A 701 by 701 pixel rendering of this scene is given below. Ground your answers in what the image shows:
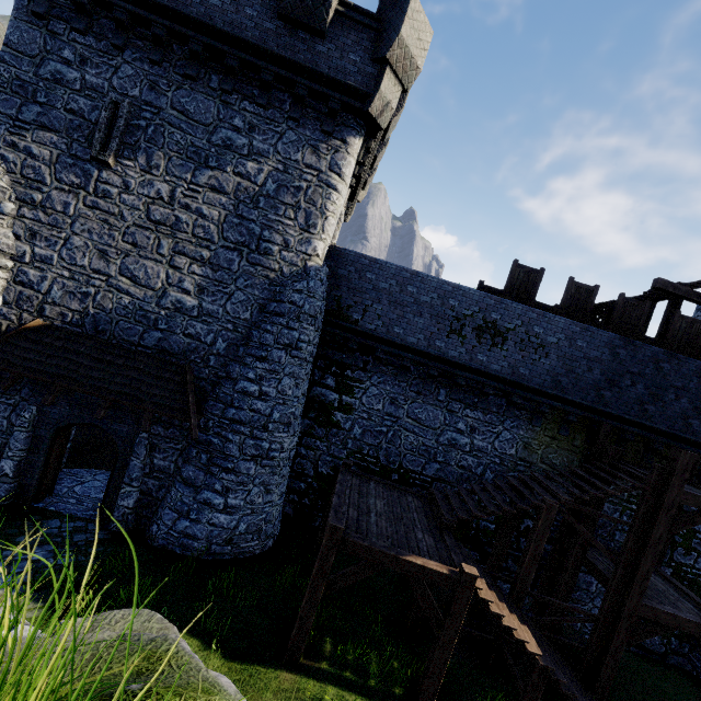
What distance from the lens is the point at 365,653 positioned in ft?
26.6

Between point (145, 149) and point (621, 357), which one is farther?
point (621, 357)

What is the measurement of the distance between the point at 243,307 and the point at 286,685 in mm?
9007

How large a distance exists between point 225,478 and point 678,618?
12.4m

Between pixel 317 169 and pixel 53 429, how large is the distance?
35.5 ft

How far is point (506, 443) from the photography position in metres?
12.6

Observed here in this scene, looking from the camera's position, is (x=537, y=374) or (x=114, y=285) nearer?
(x=114, y=285)

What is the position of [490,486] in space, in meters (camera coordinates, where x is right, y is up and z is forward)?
(4.25, -4.15, 10.66)

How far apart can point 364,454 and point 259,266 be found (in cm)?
746

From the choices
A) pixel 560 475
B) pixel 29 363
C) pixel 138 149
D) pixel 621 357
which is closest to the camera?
pixel 29 363

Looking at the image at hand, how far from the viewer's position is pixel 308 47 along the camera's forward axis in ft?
32.0

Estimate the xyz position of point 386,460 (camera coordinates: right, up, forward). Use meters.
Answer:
(1.30, -4.02, 12.80)

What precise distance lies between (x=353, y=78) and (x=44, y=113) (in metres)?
8.53

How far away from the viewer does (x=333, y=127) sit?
10.3 meters

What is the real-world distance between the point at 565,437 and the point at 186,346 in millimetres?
13092

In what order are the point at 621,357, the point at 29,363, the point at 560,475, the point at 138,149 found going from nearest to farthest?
the point at 29,363
the point at 138,149
the point at 560,475
the point at 621,357

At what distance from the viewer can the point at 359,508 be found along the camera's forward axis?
9.01m

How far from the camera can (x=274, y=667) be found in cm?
739

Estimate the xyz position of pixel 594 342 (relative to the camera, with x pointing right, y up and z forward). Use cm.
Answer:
(825, 28, 1186)

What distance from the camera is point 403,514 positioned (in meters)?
9.52

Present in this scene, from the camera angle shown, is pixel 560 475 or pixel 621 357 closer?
pixel 560 475

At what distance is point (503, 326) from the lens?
39.4 feet

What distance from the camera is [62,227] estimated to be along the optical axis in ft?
32.2
